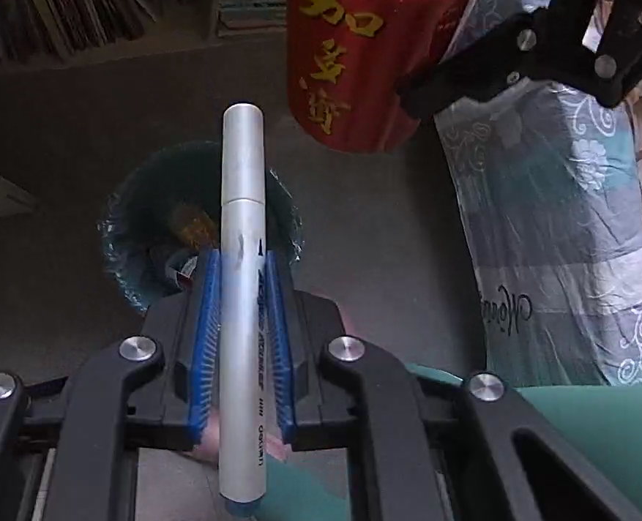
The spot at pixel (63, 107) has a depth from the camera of 703 millimeters.
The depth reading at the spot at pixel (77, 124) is 714 millimeters.
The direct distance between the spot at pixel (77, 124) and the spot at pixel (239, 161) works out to 753 millimeters.
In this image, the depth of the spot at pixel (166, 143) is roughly 773 millimeters.
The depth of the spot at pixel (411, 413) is 69 millimeters.
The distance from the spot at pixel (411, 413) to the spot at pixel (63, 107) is 856 millimeters.
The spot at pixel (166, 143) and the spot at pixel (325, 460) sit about 704 millimeters from each other.
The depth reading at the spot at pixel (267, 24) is 790 millimeters.
